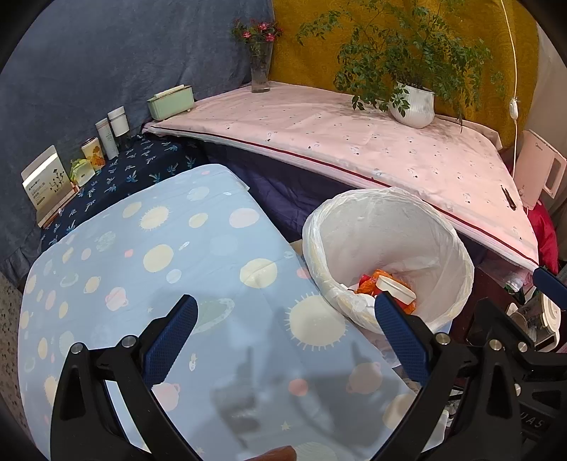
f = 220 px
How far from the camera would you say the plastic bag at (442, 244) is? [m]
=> The plastic bag at (442, 244) lies at roughly 0.295 m from the camera.
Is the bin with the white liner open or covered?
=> Open at the top
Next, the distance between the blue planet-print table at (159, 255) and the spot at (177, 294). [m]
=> The actual distance between the blue planet-print table at (159, 255) and the spot at (177, 294) is close to 0.083 m.
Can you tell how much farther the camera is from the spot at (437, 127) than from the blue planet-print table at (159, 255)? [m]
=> Compared with the blue planet-print table at (159, 255), the spot at (437, 127) is farther from the lens by 0.297 m.
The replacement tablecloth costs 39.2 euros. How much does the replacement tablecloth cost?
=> The replacement tablecloth costs 39.2 euros.
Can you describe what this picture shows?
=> A black gripper with blue pads reaches over a pale blue patterned tablecloth beside a white-lined bin, with a plant and flowers on a pink-covered surface behind.
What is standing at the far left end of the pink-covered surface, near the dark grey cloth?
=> It is a glass vase holding pinkish-red flowers.
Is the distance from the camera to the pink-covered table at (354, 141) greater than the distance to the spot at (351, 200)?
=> yep
